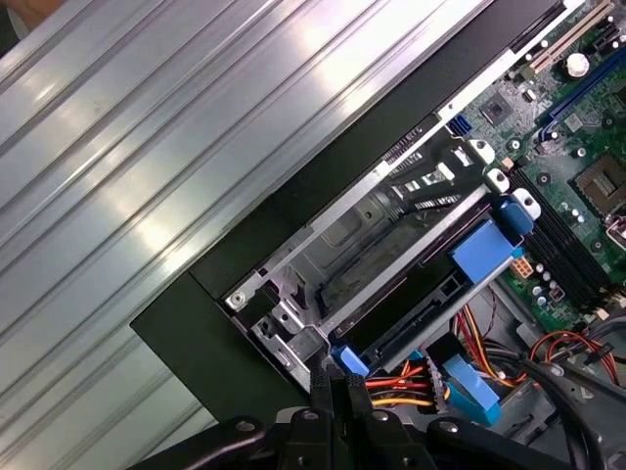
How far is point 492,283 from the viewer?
13.39 inches

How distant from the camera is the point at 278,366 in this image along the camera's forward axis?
172mm

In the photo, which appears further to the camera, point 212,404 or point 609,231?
point 609,231

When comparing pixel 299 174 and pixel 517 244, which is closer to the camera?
pixel 299 174

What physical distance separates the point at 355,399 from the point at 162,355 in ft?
0.293

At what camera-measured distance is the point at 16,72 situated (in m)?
0.327

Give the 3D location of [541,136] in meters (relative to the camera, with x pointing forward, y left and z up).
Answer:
(0.315, -0.188, 0.085)

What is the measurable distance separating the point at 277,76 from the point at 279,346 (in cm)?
25.3

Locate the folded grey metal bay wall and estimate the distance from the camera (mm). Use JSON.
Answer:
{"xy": [362, 230], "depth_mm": 339}

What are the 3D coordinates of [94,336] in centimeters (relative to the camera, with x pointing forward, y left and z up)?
(34.0, 19.4, -8.5)

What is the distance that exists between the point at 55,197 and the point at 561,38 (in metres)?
0.452

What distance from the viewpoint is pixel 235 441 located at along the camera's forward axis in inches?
3.72

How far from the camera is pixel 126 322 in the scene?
340mm

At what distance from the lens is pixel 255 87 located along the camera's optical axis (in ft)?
1.108

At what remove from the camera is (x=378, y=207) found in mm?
339

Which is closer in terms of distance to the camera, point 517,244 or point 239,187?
point 517,244

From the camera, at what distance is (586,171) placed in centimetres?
32.8

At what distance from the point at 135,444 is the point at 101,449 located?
3.1cm
